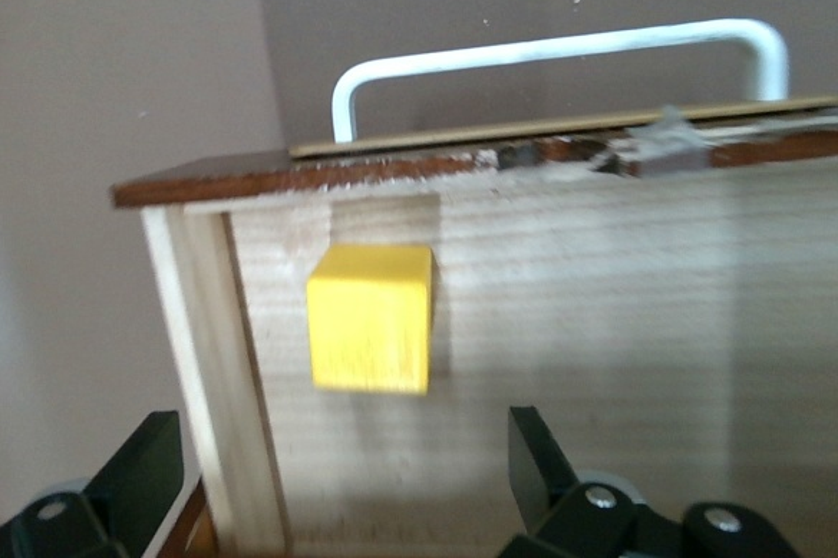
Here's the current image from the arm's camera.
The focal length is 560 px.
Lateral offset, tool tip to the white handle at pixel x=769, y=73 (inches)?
I'd say 6.3 inches right.
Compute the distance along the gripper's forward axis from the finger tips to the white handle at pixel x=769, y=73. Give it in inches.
2.4 inches in the pointing direction.
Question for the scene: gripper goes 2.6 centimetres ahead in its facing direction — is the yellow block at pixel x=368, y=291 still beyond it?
Yes.
